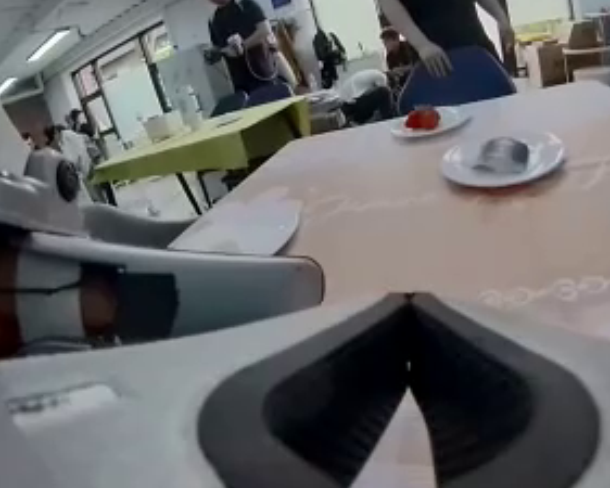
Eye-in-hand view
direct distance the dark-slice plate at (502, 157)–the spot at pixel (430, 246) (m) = 0.133
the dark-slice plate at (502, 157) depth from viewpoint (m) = 0.290
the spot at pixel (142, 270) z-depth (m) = 0.092
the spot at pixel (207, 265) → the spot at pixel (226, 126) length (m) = 1.424
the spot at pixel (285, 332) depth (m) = 0.094
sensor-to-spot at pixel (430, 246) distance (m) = 0.267
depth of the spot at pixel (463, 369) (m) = 0.082
